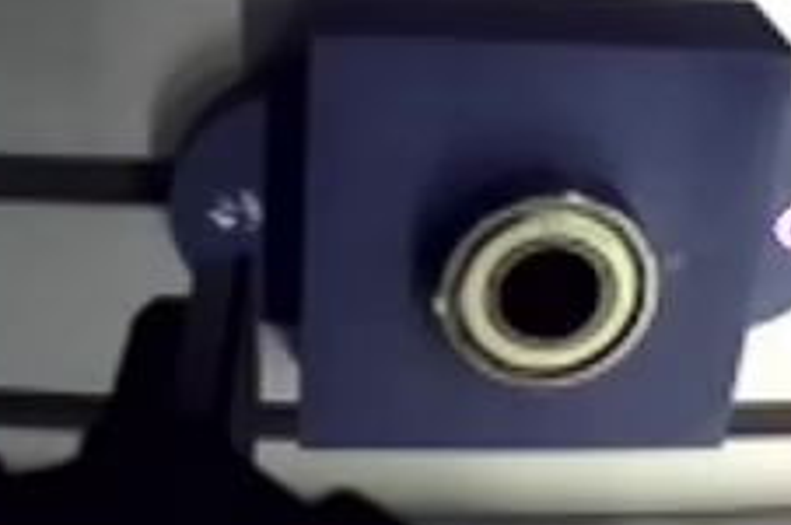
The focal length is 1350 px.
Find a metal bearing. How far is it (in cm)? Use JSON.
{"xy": [551, 278], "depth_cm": 20.5}
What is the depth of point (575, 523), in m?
0.264
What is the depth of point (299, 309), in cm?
21.7
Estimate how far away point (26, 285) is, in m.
0.238
